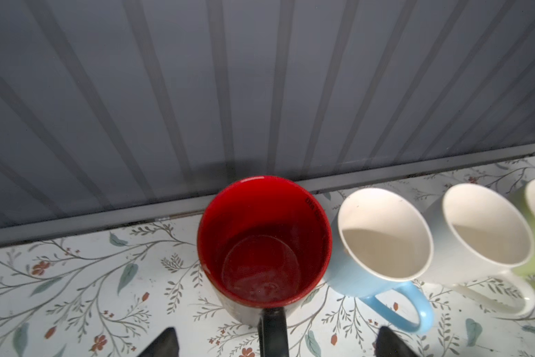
Tell me if the white mug located at (480, 229) is further right than the fingers. -> Yes
Is the white mug located at (480, 229) beyond where the jaws end up after a 0.2 meters advance along their pointing direction? -> No
